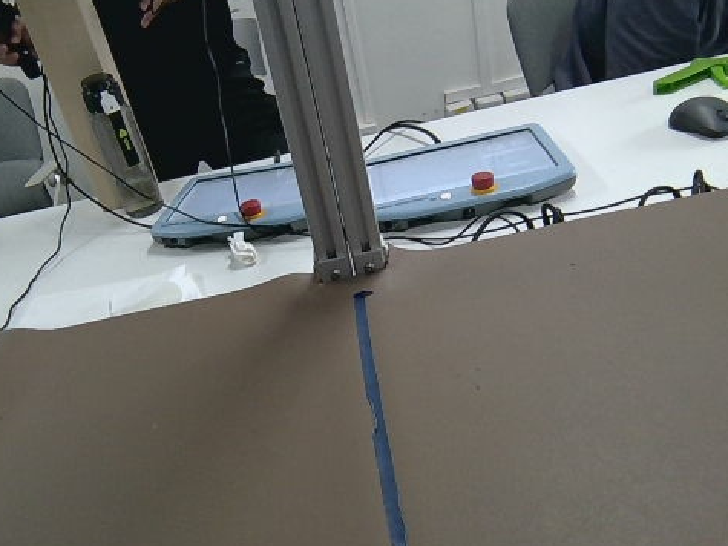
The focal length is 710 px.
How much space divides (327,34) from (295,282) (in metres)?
0.233

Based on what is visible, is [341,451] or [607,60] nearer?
[341,451]

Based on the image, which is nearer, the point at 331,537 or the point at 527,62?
the point at 331,537

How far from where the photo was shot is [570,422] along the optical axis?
460 millimetres

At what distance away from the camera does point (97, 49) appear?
1.140 m

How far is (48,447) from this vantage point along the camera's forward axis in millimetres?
533

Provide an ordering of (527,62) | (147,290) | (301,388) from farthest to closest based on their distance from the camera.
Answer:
(527,62) → (147,290) → (301,388)

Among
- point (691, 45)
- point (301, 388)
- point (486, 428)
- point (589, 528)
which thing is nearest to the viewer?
point (589, 528)

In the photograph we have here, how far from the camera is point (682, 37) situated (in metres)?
1.425

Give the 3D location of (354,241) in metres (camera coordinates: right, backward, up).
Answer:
(-0.009, -0.647, 0.028)

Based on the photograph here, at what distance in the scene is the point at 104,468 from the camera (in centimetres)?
50.0

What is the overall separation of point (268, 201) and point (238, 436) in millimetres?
620

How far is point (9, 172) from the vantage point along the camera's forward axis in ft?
7.069

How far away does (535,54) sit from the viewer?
169.1 centimetres

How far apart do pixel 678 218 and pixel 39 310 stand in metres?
0.809

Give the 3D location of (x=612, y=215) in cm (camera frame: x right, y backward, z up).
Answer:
(23.3, -68.6, 5.4)

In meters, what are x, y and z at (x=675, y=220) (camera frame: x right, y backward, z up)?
(0.279, -0.656, 0.047)

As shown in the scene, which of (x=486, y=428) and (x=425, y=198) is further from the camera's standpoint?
(x=425, y=198)

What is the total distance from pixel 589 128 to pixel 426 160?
0.276 m

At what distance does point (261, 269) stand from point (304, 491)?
1.755 feet

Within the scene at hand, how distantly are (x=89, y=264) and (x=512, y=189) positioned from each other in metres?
0.637

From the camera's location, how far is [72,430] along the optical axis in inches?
21.53

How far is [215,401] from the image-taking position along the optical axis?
21.47 inches
